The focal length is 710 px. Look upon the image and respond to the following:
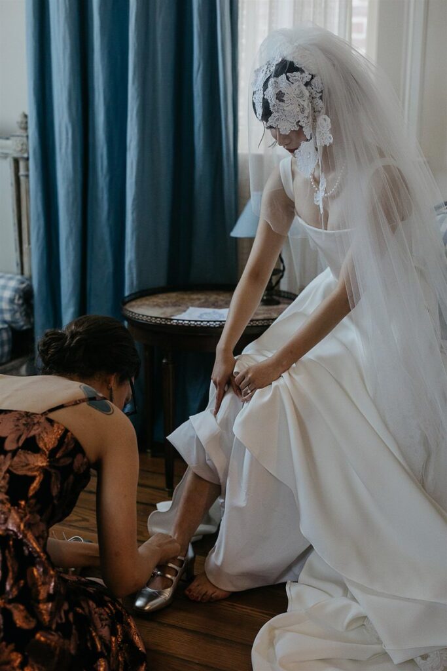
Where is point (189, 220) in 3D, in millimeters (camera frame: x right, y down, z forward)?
(-136, -459, 2855)

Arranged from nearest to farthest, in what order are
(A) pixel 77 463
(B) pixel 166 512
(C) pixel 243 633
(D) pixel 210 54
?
(A) pixel 77 463, (C) pixel 243 633, (B) pixel 166 512, (D) pixel 210 54

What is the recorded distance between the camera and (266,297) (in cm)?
259

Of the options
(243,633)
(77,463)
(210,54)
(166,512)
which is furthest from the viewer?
(210,54)

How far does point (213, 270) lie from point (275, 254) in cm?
66

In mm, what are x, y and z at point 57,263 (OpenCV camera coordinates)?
(-698, -305, 3012)

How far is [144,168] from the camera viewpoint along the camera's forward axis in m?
2.68

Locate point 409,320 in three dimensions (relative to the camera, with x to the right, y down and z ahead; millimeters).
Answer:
(459, -36, 1764)

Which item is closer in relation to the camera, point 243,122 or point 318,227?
point 318,227

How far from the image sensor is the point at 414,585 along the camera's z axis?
1.65 m

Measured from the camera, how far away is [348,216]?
1839mm

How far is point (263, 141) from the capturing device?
2.40 metres

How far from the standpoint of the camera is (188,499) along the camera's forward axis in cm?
198

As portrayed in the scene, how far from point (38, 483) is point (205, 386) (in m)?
1.65

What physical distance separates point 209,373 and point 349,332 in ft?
3.26

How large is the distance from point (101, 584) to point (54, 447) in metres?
0.46

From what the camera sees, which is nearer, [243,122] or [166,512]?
[166,512]

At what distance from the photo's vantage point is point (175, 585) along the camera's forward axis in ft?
6.14

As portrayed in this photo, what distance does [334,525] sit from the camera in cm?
173

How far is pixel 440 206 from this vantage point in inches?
78.8

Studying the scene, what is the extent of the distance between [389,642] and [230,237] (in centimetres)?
166

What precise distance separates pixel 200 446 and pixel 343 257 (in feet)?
2.09

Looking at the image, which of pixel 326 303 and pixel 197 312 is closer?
pixel 326 303
